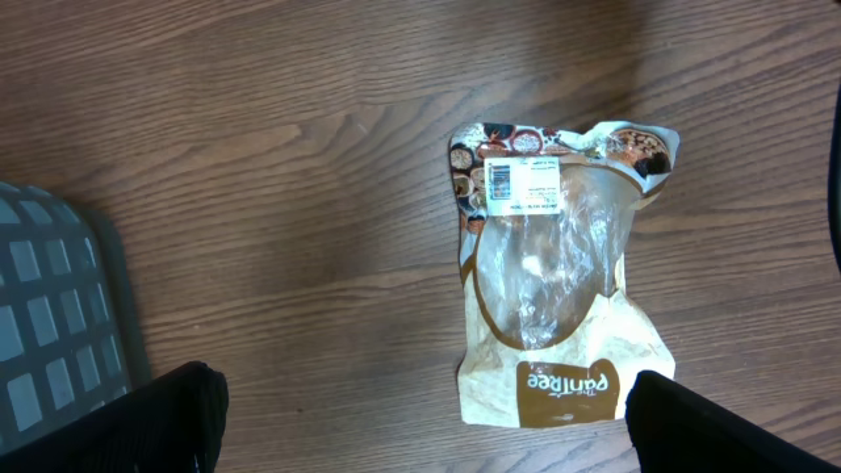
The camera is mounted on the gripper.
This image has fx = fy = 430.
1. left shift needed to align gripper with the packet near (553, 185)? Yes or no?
no
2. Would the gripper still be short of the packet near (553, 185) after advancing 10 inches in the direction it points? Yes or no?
no
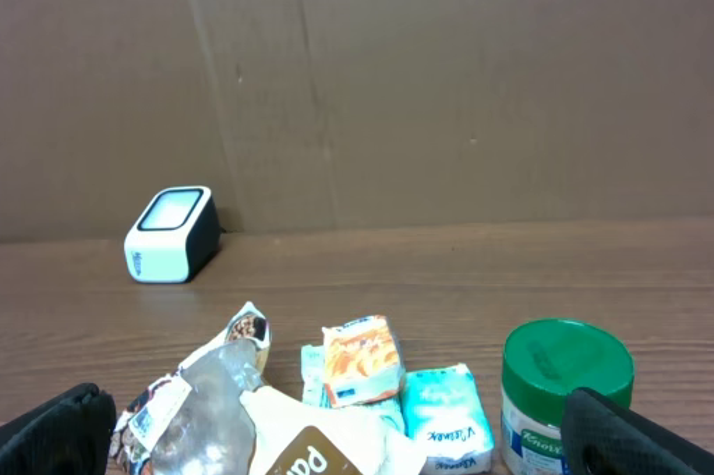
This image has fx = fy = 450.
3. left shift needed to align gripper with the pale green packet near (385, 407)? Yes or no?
no
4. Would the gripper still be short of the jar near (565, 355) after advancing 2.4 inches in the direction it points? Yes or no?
yes
